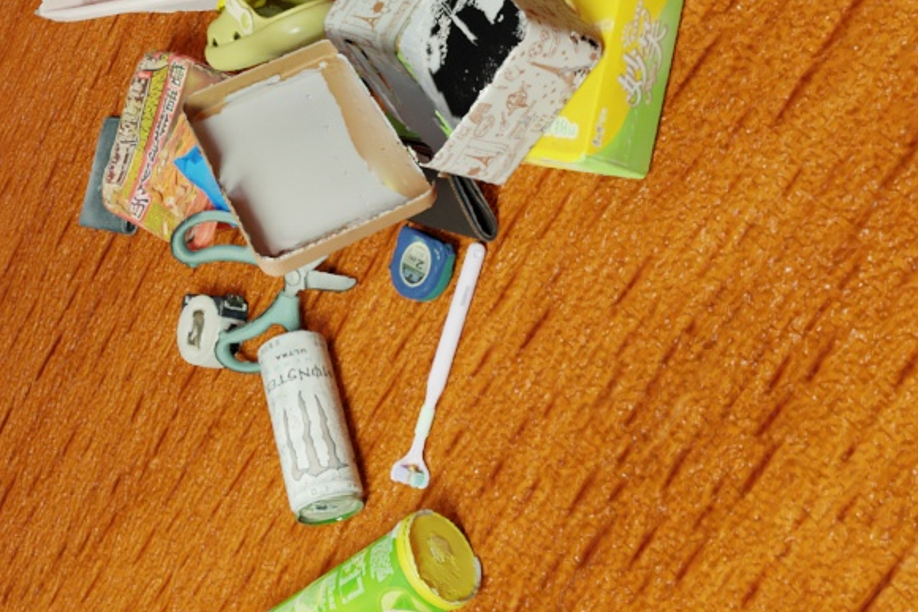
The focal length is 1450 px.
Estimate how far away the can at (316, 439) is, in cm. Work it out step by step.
Opposite edges: (286, 332), (333, 522)
Physical span parallel to the image plane ≈ 15.6 cm
Span in the image = √((333 − 286)² + (522 − 332)²) = 196 px
Depth = focal length × physical span ÷ span in the image = 1450 × 15.6 ÷ 196 = 115.4 cm
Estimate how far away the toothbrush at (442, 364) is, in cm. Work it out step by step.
Opposite edges: (468, 246), (408, 486)
Physical span parallel to the image plane ≈ 18.6 cm
Span in the image = √((468 − 408)² + (486 − 246)²) = 247 px
Depth = focal length × physical span ÷ span in the image = 1450 × 18.6 ÷ 247 = 109.2 cm
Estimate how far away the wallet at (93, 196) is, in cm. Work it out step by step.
Opposite edges: (108, 116), (127, 235)
Physical span parallel to the image plane ≈ 12.3 cm
Span in the image = √((127 − 108)² + (235 − 116)²) = 121 px
Depth = focal length × physical span ÷ span in the image = 1450 × 12.3 ÷ 121 = 147.4 cm
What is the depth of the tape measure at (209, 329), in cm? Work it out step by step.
Opposite edges: (211, 296), (212, 369)
Physical span parallel to the image plane ≈ 6.5 cm
Span in the image = √((212 − 211)² + (369 − 296)²) = 73 px
Depth = focal length × physical span ÷ span in the image = 1450 × 6.5 ÷ 73 = 129.1 cm
